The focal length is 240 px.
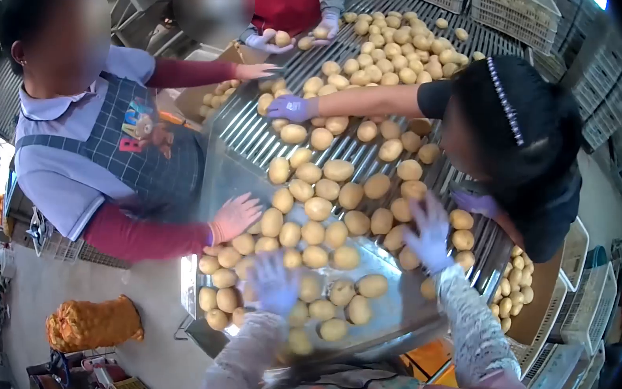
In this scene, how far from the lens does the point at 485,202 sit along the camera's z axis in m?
0.49

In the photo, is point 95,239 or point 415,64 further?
point 415,64

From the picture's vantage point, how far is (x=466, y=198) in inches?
20.93

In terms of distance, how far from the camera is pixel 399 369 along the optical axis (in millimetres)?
440

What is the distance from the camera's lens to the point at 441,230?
0.48 metres

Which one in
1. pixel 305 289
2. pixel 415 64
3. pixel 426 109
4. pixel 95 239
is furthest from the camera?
pixel 415 64

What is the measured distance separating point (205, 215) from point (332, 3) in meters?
0.86

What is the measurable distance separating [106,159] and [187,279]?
1.277ft

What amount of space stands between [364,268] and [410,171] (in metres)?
0.28

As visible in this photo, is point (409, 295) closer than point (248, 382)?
No

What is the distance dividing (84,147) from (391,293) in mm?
740

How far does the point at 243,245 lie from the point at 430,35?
0.99 meters

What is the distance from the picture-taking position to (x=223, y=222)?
0.55 meters

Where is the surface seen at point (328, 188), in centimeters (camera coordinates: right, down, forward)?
(4.4, -1.5, 61.0)

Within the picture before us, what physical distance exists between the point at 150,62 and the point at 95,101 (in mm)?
232

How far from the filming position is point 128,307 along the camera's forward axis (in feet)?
3.77

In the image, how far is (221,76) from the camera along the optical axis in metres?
0.62

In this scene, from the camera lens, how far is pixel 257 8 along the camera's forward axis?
634 millimetres

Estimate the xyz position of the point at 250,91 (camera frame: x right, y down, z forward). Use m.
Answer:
(-0.208, -0.367, 0.790)

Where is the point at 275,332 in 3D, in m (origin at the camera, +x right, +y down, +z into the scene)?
(-0.069, 0.287, 0.446)

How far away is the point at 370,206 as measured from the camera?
24.71 inches

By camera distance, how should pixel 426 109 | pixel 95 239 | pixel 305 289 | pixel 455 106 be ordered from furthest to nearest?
pixel 305 289
pixel 426 109
pixel 95 239
pixel 455 106
